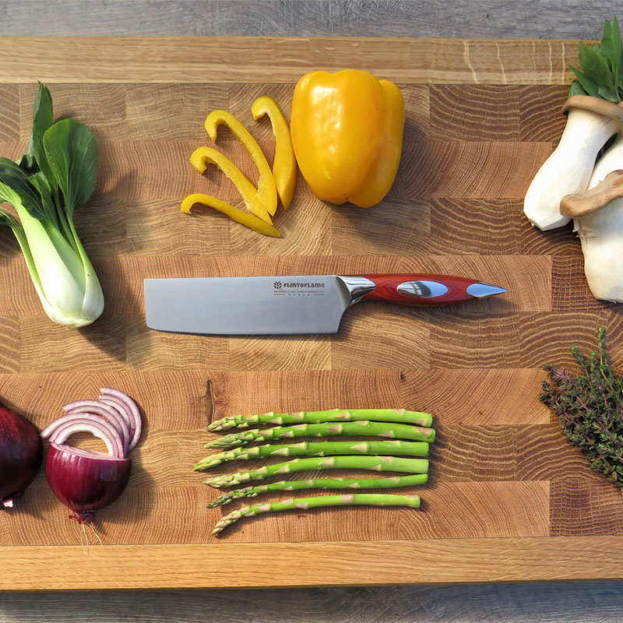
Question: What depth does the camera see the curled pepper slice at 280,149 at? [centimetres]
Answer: Its depth is about 66.6 cm.

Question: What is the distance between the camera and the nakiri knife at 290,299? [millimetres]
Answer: 658 mm or so.

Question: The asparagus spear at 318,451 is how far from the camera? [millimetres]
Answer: 659 mm from the camera.

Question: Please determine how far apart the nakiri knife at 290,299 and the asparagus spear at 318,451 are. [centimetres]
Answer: 12.8 cm

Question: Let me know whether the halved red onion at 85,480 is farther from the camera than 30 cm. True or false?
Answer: True.

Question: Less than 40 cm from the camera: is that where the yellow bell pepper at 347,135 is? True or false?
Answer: False.

